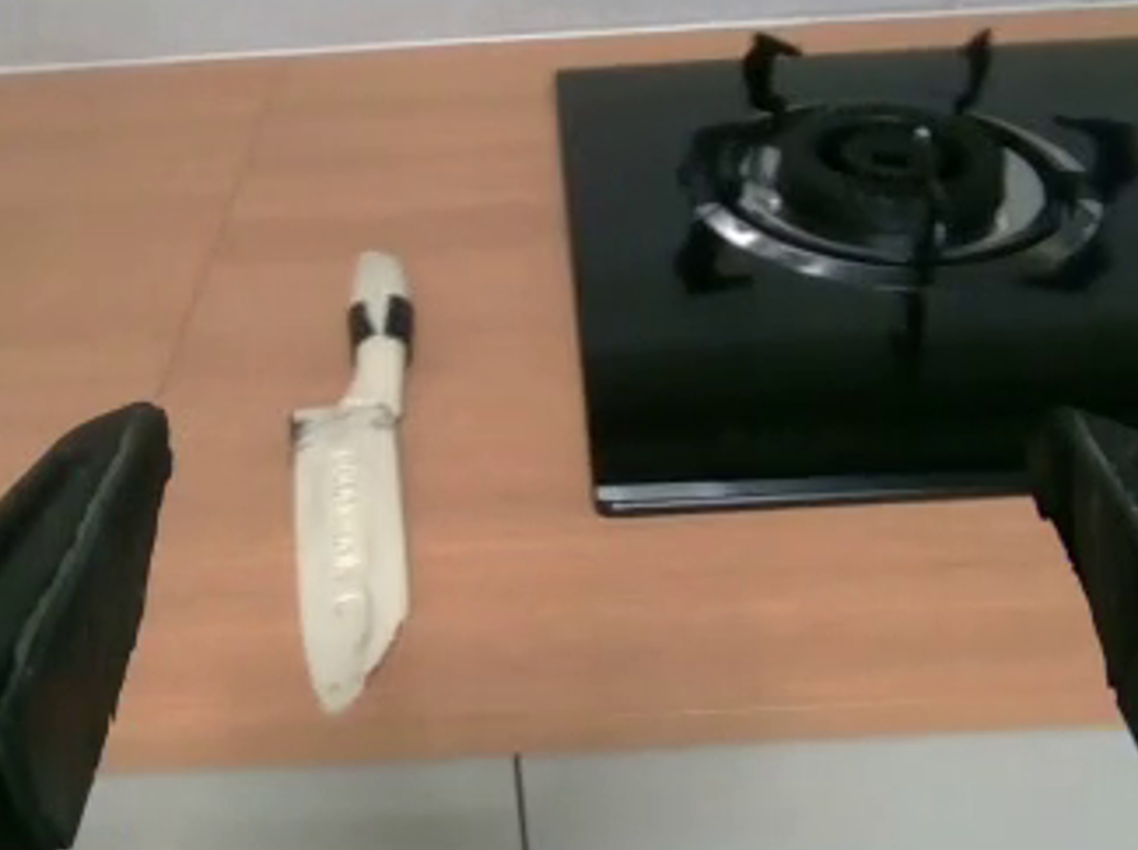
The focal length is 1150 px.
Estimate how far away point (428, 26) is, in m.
0.842
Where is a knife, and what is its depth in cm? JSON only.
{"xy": [351, 484], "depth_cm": 43.4}
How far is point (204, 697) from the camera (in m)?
0.387
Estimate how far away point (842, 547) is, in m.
0.420
